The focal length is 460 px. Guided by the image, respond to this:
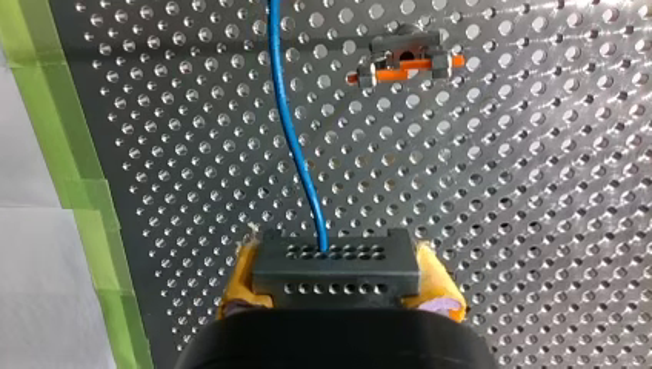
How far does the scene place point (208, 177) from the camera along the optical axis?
0.367 m

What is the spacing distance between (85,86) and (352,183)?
218 millimetres

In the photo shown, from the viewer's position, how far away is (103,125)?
0.366 m

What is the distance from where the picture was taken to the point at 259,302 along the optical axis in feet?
0.371

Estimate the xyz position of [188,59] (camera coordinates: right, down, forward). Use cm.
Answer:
(-10.0, -9.9, 33.4)

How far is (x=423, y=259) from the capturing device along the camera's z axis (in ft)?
0.415

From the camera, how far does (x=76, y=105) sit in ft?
1.192

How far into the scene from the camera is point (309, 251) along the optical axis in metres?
0.123

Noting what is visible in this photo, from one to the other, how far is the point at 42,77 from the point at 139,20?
0.320ft

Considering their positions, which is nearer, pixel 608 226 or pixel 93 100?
pixel 608 226

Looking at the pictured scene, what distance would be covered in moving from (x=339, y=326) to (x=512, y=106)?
0.889ft

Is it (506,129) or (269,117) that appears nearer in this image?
(506,129)

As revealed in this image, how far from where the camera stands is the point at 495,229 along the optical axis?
344mm

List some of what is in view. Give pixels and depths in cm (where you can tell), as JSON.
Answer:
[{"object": "perforated metal table", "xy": [498, 191], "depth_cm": 33.2}, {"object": "orange insert", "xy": [403, 65], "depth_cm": 15.8}, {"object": "thin blue cable", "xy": [294, 140]}]

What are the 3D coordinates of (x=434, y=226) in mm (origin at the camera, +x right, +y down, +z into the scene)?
(81, 22, 351)

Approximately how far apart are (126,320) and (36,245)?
107 millimetres

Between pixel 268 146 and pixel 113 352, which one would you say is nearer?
pixel 268 146

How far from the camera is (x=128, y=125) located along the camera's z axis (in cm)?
36.6
